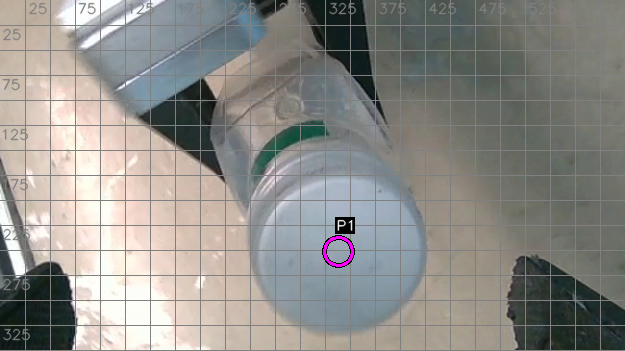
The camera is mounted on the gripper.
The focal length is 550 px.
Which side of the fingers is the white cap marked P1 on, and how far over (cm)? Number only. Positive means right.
+1.0

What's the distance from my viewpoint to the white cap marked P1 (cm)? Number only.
11.8

